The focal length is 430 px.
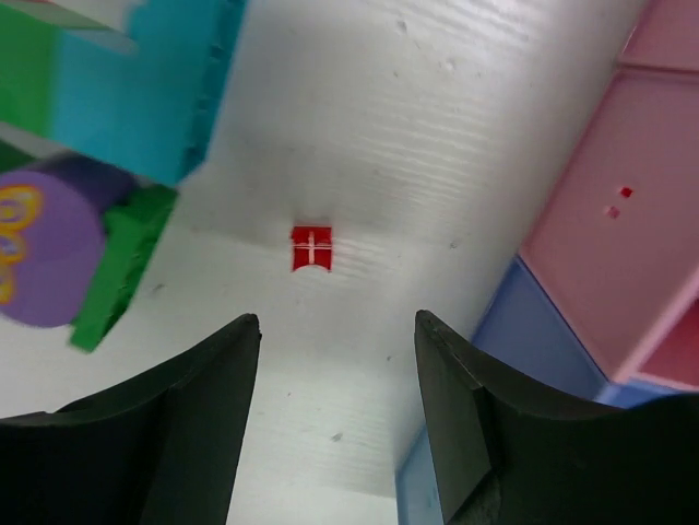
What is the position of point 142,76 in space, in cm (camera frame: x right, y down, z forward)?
(-5.8, -5.3, 11.8)

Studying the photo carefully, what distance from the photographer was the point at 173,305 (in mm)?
191

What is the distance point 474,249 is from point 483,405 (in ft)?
0.372

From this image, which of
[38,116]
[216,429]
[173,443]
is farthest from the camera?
[38,116]

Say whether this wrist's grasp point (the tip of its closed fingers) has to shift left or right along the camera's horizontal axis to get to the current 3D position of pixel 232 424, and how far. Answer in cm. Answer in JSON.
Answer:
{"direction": "left", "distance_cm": 2.6}

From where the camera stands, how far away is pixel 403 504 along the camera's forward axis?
0.735ft

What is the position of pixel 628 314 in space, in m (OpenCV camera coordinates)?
(0.072, 0.013, 0.112)

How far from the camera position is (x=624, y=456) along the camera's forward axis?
0.040 meters

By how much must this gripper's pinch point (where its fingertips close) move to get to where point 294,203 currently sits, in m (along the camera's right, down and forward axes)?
(-0.017, -0.043, 0.020)

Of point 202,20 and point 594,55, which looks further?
point 594,55

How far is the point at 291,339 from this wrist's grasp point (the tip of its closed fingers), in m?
0.058

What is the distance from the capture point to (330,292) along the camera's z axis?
188 millimetres

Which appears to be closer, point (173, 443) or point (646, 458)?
point (646, 458)

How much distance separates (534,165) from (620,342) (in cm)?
7.6

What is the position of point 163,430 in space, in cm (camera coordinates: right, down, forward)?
(-3.2, 2.8, 7.4)

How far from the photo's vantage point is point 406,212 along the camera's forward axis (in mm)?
170

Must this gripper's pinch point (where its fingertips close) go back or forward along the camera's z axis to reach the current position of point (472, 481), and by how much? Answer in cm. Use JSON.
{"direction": "back", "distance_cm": 7.1}

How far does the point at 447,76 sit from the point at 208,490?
0.463ft

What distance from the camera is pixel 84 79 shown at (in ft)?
0.390

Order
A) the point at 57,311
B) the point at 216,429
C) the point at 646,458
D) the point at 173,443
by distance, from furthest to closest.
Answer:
the point at 57,311, the point at 216,429, the point at 173,443, the point at 646,458

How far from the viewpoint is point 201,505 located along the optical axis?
0.091 m

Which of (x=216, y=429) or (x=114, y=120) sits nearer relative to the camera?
(x=216, y=429)

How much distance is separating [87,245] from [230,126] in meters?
0.063

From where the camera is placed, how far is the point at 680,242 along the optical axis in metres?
0.102

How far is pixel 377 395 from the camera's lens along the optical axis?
0.217m

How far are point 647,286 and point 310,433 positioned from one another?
0.580 ft

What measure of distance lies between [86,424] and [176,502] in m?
0.034
